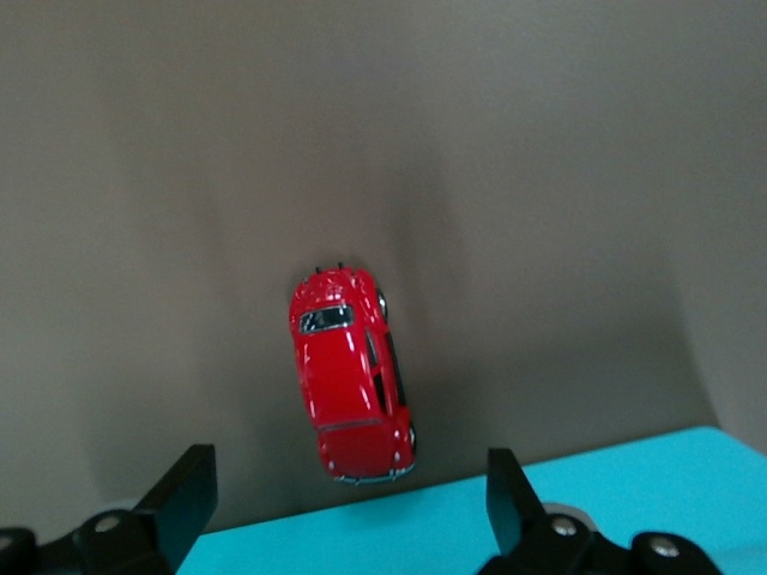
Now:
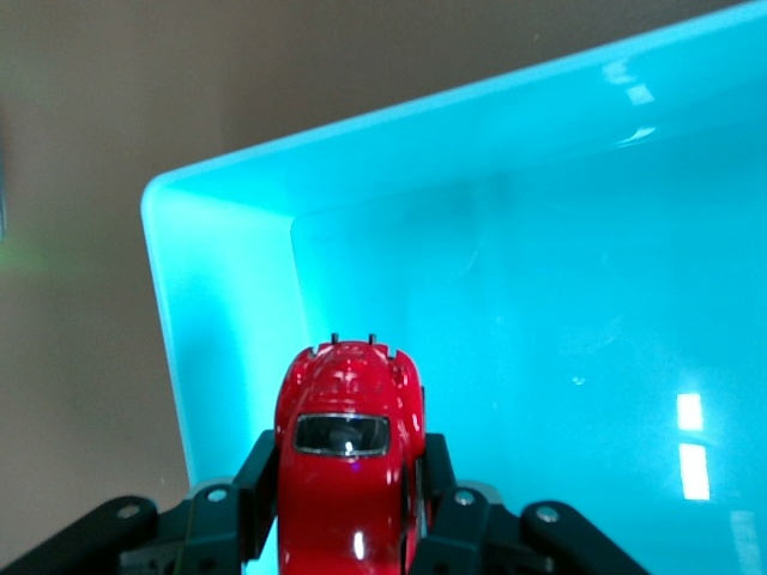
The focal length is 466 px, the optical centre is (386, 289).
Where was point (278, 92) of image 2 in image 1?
[126, 449]
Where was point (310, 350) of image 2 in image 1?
moved
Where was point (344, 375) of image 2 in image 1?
moved
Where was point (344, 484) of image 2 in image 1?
moved
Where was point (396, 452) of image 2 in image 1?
moved
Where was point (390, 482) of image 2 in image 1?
moved
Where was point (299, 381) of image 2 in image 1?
moved
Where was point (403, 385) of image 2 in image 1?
moved
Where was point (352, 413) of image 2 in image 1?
moved
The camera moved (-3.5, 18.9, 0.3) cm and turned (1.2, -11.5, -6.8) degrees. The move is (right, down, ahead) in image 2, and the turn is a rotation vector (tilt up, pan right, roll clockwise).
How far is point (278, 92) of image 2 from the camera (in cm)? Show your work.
Match in image 1: (126, 449)
Lens distortion: small
Corrected for the turn = (126, 449) rotated by (-1.2, 11.5, 6.8) degrees = (221, 421)
Parallax in y = 421 - 92 = 329 px
Pixels from centre = 421 - 289 = 132 px
Depth = (focal length * move down - pixels from centre * move ahead) / parallax = (466 * 18.9 - 132 * 0.3) / 329 = (8807.4 - 39.6) / 329 = 8767.8 / 329 = 26.6 cm
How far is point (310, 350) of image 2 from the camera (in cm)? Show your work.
Match in image 1: it moved, so can't triangulate
Estimated depth ~ 14.7 cm
